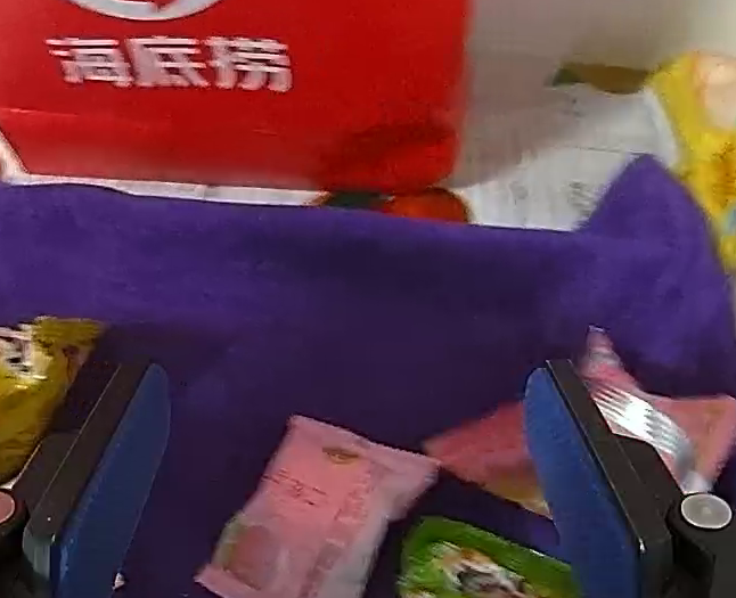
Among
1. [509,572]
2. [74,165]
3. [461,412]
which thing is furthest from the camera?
[74,165]

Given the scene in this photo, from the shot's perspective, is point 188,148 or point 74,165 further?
point 74,165

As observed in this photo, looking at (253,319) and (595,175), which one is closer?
(253,319)

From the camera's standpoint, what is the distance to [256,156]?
0.295 meters

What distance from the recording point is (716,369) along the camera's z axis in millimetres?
236

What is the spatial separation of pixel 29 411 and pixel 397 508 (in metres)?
0.128

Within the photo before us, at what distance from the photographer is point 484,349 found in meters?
0.271

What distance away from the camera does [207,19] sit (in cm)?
22.3

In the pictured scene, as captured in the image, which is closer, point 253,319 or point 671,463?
point 671,463

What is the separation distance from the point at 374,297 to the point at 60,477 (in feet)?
0.658

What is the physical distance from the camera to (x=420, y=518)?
9.04 inches

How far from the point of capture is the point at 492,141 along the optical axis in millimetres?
340

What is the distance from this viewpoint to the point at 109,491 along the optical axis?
0.087 m

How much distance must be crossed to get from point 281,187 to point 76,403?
5.23 inches

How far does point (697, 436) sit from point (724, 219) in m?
0.115

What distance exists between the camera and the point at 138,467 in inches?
3.83

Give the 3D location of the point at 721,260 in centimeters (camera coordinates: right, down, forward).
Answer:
(14.0, -1.1, 25.4)

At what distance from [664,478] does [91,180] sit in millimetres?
312

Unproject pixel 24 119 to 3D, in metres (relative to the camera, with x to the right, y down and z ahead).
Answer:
(-0.161, -0.080, 0.292)

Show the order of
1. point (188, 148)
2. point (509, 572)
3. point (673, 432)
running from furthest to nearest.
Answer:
point (188, 148) → point (509, 572) → point (673, 432)

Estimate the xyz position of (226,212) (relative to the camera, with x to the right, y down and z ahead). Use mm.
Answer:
(-56, -34, 273)

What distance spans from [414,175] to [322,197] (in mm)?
43

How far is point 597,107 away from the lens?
35.0cm
